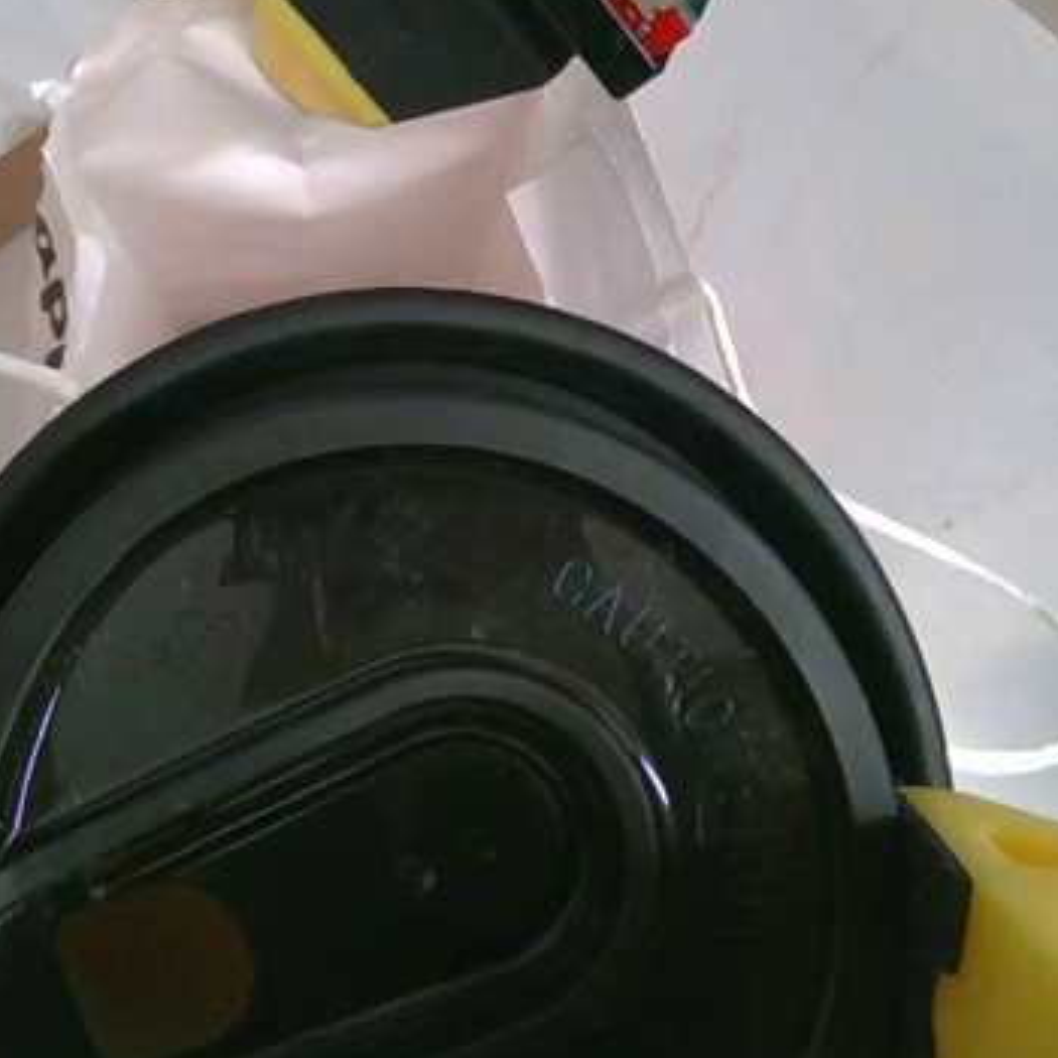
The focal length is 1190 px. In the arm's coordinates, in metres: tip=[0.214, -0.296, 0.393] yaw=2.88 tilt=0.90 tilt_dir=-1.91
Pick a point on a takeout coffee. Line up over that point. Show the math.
Takeout coffee: pixel (400, 720)
Going straight down, the gripper lands at: (420, 857)
Error right in the image ≈ -0.002 m
Error up in the image ≈ 0.008 m
Image right, in the arm's axes = (cos(yaw), sin(yaw)) = (cos(2.88), sin(2.88)) = (-0.966, 0.259)
Image up, in the arm's axes = (-sin(yaw), cos(yaw)) = (-0.259, -0.966)
Move = error right × image right + error up × image up = -0.002 × (-0.966, 0.259) + 0.008 × (-0.259, -0.966) = (0.000, -0.008) m
Target = tip + move = (0.214, -0.296) + (0.000, -0.008) = (0.214, -0.304) m
Distance to move = √(0.000² + (-0.008)²) = 0.008 m
Already lined up (within 0.02 m)? 0.008 < 0.02, so yes
